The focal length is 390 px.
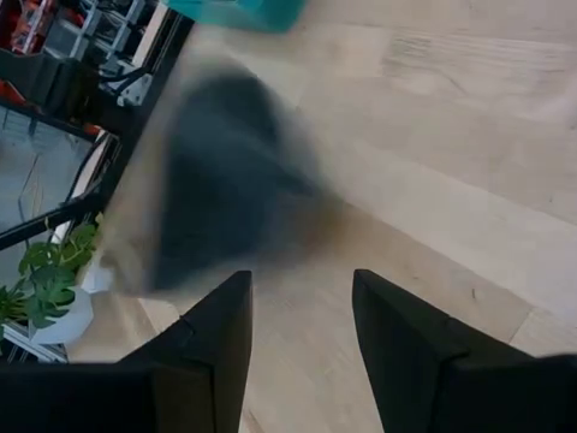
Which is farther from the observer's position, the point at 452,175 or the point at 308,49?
the point at 308,49

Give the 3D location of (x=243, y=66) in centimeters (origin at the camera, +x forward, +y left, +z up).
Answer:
(46.0, 5.4, 17.8)

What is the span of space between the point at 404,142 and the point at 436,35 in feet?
0.276

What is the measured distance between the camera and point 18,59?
490 millimetres

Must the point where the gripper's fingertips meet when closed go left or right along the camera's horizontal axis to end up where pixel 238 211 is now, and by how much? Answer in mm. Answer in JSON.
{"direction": "left", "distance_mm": 53}

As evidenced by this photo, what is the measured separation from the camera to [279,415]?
11.66 inches

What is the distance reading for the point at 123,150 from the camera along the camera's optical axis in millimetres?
602

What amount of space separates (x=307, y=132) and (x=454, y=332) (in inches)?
12.05

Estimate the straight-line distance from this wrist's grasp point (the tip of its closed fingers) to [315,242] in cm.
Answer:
21.0

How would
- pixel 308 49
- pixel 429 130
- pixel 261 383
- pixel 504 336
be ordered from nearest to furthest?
pixel 504 336
pixel 429 130
pixel 261 383
pixel 308 49

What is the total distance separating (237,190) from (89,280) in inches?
13.83

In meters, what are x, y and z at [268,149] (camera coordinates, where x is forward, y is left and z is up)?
(0.389, 0.020, 0.067)

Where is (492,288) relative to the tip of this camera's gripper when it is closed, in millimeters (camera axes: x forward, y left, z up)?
(118, -112, -21)

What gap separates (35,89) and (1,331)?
0.318 metres

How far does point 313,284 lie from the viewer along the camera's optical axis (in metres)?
0.309

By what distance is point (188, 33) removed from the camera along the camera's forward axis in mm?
588

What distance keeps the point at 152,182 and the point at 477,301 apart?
44.2 cm

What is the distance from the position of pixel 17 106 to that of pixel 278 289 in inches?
97.76

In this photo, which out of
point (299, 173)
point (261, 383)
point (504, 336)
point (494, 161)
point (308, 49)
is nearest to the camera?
point (504, 336)

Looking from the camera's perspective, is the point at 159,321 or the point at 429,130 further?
the point at 159,321

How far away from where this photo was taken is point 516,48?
25.5 centimetres

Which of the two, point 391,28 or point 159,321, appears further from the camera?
point 159,321

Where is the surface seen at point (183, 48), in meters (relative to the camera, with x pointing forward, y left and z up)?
(0.587, 0.162, 0.258)

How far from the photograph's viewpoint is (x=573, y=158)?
0.220 m

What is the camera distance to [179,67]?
579mm

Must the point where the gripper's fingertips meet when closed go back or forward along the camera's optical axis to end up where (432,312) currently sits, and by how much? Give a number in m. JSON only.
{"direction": "back", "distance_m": 0.032}

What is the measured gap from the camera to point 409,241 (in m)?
0.267
